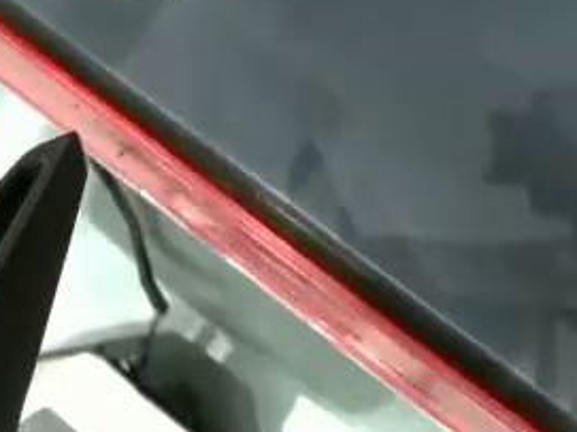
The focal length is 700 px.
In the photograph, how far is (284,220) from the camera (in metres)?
0.247

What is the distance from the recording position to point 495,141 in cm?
24.2

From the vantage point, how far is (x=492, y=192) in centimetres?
23.9

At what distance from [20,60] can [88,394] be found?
3.038 feet

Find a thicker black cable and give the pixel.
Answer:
[141, 271]

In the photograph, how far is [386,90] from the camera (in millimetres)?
251

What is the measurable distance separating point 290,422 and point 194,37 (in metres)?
0.925

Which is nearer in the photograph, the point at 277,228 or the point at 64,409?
the point at 277,228

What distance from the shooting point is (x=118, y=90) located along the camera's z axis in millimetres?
264

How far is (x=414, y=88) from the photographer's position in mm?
250

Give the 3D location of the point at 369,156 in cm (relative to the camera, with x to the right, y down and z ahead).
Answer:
(2.9, -2.1, 24.7)

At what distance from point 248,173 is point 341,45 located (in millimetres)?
59

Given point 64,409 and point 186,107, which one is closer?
point 186,107

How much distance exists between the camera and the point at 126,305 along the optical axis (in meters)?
1.188

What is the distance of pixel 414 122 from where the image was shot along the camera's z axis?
0.812 feet

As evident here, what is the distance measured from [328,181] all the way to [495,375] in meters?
0.086

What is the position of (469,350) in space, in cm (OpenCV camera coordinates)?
(6.0, 4.4, 23.1)
